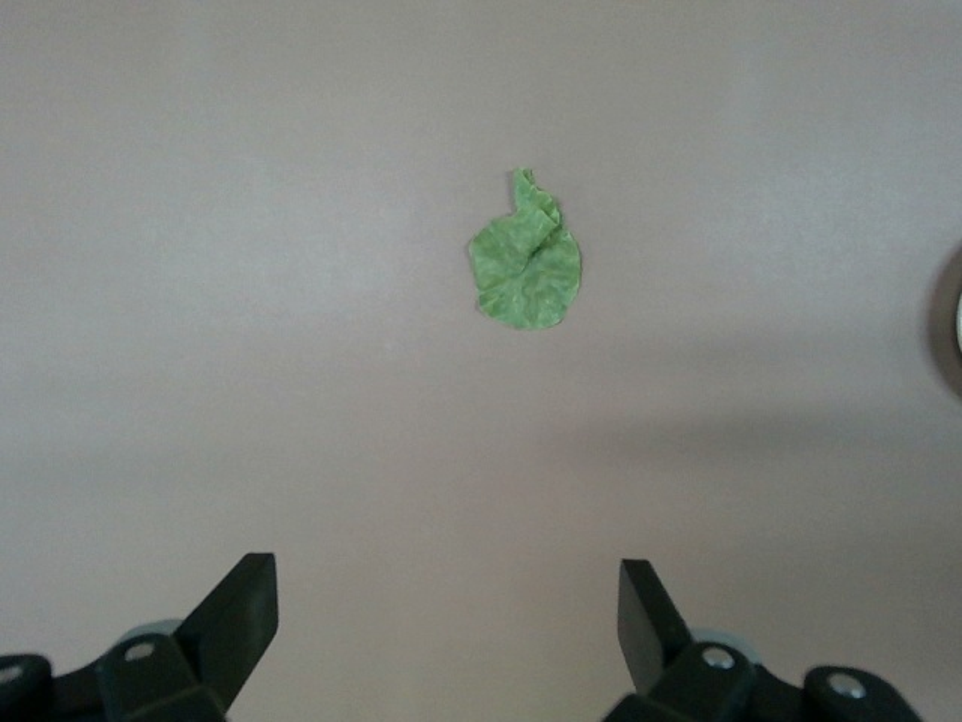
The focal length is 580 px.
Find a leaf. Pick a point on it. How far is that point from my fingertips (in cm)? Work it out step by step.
Where the fingertips would meet: at (449, 587), depth ≈ 16.4 cm
Leaf: at (526, 256), depth ≈ 55.9 cm
Ahead = object depth − fingertip depth = 55.9 − 16.4 = 39.5 cm
Right of the fingertips ≈ 5.0 cm
Down from the fingertips ≈ -16.9 cm
Total distance = √(ahead² + right² + down²) = √(39.5² + 5.0² + (-16.9)²) = 43.3 cm
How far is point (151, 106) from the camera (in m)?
0.560
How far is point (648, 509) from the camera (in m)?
0.591
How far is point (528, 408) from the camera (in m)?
0.583
